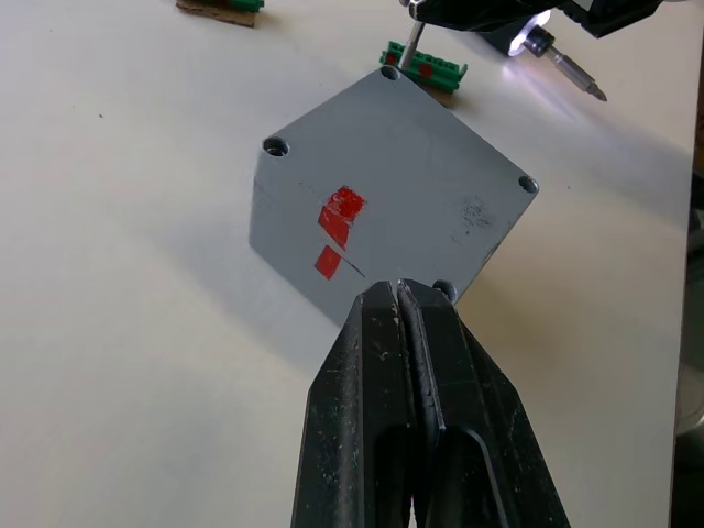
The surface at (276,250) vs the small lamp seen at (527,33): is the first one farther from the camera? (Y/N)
N

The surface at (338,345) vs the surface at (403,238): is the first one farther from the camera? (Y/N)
N

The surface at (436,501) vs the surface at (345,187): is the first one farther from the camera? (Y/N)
N

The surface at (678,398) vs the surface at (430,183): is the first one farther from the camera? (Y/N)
Y

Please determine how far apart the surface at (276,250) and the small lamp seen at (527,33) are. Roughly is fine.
Approx. 237 mm

